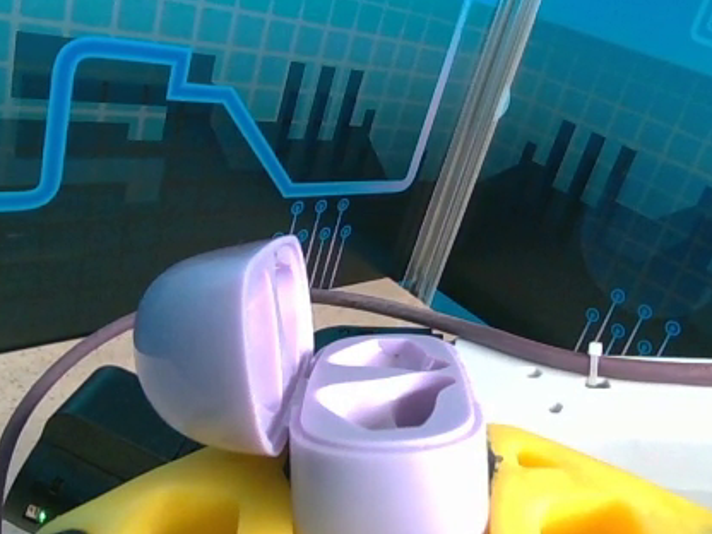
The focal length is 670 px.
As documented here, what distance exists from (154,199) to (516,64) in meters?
0.502

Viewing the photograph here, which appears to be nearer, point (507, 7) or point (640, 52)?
point (640, 52)

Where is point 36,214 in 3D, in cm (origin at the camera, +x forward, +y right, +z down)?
(58.4, -27.5, -4.6)

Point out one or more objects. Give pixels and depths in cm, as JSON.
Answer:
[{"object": "back wall", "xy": [94, 65], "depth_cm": 55.2}]

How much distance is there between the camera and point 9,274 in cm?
59.5

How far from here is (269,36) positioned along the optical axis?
0.648 m

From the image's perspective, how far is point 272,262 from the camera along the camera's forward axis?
0.078 m

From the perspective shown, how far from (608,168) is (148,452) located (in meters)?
0.692

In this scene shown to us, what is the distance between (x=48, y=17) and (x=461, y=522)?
1.812 ft

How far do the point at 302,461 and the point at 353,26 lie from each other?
70.2 centimetres

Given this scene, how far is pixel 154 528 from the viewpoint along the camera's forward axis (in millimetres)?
74

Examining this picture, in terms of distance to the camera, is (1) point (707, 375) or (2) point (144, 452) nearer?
(1) point (707, 375)

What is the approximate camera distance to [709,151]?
0.711 metres

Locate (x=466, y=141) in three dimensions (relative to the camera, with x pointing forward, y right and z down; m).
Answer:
(0.915, 0.154, -0.176)

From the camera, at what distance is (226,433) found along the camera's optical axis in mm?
69

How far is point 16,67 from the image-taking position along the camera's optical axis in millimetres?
513

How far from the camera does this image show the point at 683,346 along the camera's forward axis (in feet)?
2.499

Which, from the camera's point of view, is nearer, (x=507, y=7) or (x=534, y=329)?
(x=507, y=7)
